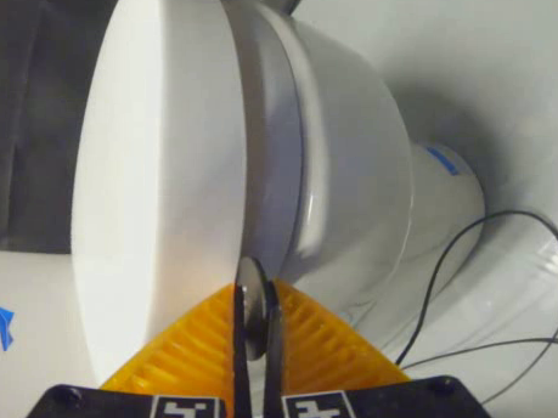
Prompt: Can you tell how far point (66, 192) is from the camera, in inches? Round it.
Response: 40 inches

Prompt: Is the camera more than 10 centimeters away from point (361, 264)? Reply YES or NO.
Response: YES

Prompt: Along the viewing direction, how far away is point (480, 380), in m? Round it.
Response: 0.44 meters

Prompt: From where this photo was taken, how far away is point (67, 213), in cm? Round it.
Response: 107 centimeters

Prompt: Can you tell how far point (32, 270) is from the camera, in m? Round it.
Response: 0.50 meters

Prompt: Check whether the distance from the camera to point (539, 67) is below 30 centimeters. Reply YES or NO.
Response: NO

